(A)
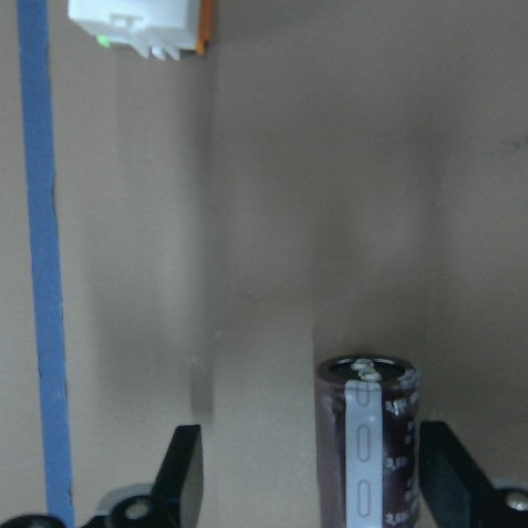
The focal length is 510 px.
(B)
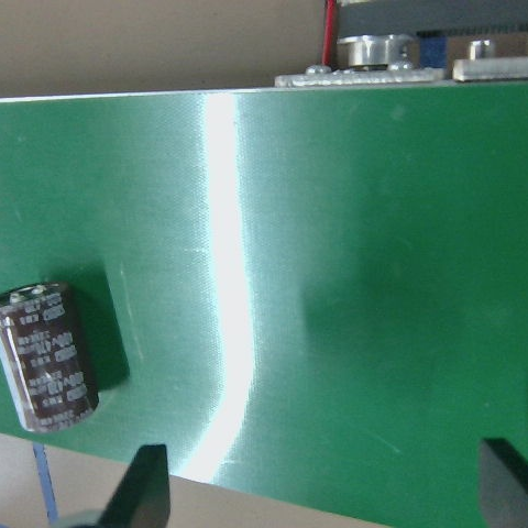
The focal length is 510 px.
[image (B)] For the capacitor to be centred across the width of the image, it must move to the right.
